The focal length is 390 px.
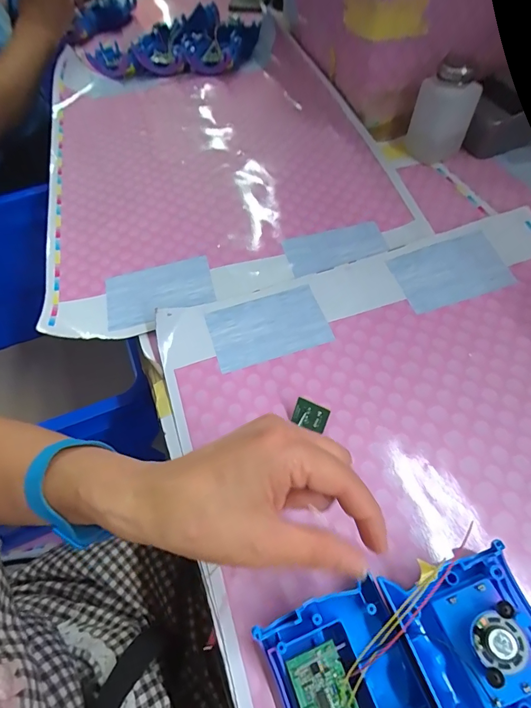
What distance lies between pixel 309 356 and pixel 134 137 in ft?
1.397

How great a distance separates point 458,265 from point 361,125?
9.41 inches

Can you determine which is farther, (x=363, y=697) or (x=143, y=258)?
(x=143, y=258)

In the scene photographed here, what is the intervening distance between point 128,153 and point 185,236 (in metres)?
0.183

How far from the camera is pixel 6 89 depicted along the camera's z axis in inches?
25.85

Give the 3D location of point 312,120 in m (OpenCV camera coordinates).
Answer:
(0.063, -0.317, 0.525)

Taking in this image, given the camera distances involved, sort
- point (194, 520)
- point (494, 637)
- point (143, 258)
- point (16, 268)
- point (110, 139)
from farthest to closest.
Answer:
point (16, 268)
point (110, 139)
point (143, 258)
point (494, 637)
point (194, 520)

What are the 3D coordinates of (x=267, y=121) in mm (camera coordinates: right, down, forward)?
(3, -325, 540)

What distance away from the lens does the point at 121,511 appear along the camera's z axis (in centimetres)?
19.0

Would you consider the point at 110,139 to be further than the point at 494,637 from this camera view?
Yes

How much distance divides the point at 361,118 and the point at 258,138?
0.446 feet

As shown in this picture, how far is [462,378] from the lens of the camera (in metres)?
0.332

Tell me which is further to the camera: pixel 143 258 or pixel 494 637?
pixel 143 258

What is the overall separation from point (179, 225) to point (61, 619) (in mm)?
411

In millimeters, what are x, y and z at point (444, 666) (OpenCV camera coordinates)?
(104, 181, 224)

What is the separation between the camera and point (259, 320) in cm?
37.1

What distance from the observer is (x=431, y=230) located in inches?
16.19

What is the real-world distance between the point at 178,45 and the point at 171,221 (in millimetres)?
437

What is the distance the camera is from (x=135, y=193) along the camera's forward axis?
46.6 centimetres

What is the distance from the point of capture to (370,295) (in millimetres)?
379

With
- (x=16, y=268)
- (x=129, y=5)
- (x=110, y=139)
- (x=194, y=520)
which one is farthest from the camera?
(x=129, y=5)

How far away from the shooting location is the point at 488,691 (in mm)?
208

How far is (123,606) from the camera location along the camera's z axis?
1.252 feet
